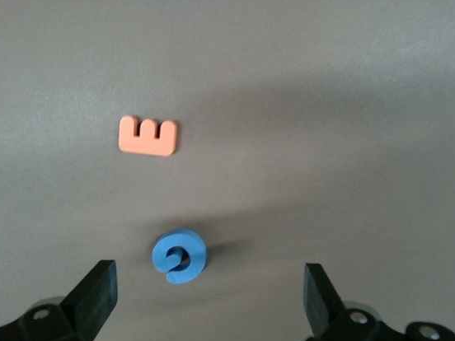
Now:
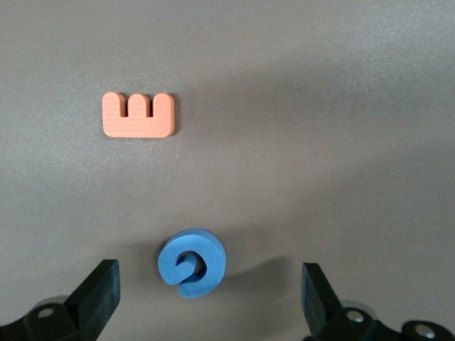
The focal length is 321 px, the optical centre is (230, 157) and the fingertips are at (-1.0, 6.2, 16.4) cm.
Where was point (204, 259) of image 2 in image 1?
[189, 254]
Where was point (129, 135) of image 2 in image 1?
[139, 151]
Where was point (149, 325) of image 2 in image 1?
[140, 303]
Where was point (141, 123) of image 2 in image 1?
[149, 142]
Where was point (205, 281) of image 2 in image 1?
[188, 271]
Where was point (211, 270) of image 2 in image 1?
[194, 263]
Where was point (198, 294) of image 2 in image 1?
[182, 280]
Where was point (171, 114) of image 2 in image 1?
[175, 137]
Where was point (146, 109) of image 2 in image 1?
[154, 132]
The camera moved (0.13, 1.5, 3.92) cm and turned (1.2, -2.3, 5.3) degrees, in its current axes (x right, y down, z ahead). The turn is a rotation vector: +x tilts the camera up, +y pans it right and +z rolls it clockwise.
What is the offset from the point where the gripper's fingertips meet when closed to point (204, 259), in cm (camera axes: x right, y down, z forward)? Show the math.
Same point in image 1: (189, 254)
Lens distortion: small
With the camera's turn undone = (189, 254) rotated by (-1.2, 2.3, -5.3) degrees = (211, 264)
Disparity in x = 211 - 204 = 7 px, too small to triangulate
Estimated depth ≈ 15.4 cm
Right of the camera = (x - centre x) · depth / focal length = (204 - 230) · 15.4 / 321 = -1.2 cm
Down from the camera = (y - centre y) · depth / focal length = (259 - 157) · 15.4 / 321 = 4.9 cm
From the fingertips = (right, down, depth) - fingertips = (-1.2, 4.9, 15.4) - (-1.0, 6.2, 16.4) = (-0.2, -1.3, -1.0) cm
Would the fingertips close on that exact spot? maybe
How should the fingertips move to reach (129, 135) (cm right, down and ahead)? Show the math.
Same point in image 1: (139, 151)
Lens distortion: small
With the camera's turn undone = (139, 151) rotated by (-1.2, 2.3, -5.3) degrees = (153, 165)
Disparity in y = 165 - 135 = 30 px
Pixels from centre = 165 - 157 = 8 px
Depth = (focal length · move down - pixels from centre · move ahead) / disparity = (321 · 1.5 - 8 · 3.92) / 30 = (481.5 - 31.36) / 30 = 450.14 / 30 = 15.0 cm
Right of the camera = (x - centre x) · depth / focal length = (129 - 230) · 15.0 / 321 = -4.7 cm
Down from the camera = (y - centre y) · depth / focal length = (135 - 157) · 15.0 / 321 = -1.0 cm
From the fingertips = (right, down, depth) - fingertips = (-4.7, -1.0, 15.0) - (-1.0, 6.2, 16.4) = (-3.7, -7.2, -1.4) cm
Would the fingertips close on that exact spot? no
